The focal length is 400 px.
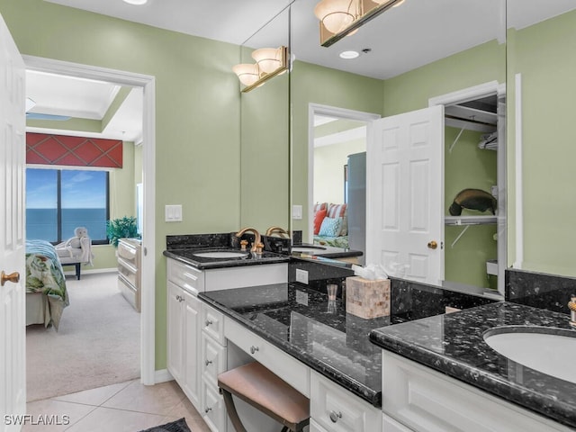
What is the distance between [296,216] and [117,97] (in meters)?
3.99

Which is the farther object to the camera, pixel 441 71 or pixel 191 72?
pixel 191 72

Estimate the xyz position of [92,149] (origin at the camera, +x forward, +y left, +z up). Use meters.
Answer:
(7.38, 3.61, 1.22)

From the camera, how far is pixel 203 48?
300 cm

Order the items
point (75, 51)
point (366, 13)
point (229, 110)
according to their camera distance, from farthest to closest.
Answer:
point (229, 110)
point (75, 51)
point (366, 13)

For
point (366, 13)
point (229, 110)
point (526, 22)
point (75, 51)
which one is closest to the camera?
point (526, 22)

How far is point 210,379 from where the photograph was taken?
203 cm

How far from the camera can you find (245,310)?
1725 millimetres

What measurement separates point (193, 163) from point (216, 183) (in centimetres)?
23

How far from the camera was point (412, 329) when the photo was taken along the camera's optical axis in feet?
3.29

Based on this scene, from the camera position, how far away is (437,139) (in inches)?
59.2

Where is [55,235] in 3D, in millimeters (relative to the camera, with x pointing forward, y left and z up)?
(7453, 4338, -361)

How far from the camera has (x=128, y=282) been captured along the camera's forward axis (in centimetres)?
530

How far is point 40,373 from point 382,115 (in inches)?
119

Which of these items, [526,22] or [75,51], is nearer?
[526,22]

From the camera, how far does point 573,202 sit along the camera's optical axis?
1137mm

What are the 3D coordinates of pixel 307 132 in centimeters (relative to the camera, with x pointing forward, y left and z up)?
(240, -12, 50)

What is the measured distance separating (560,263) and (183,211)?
92.9 inches

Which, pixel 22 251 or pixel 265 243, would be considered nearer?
pixel 22 251

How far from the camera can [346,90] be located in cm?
202

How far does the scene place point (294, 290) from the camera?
7.11 ft

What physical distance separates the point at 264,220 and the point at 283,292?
0.88 m

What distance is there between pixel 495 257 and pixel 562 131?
0.45m
